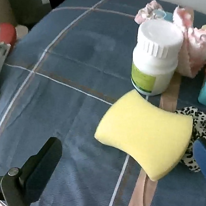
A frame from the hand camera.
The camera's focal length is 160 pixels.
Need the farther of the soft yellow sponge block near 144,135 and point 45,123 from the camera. point 45,123
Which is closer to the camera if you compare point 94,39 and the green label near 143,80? the green label near 143,80
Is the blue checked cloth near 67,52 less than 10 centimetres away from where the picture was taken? nope
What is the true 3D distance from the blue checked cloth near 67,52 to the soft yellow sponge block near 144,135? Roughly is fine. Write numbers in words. twenty centimetres
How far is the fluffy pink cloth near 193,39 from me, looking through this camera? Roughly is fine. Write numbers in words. thirteen centimetres
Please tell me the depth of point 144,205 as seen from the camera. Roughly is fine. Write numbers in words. fifteen centimetres
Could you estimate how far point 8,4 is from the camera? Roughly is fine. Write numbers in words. fifty-five centimetres
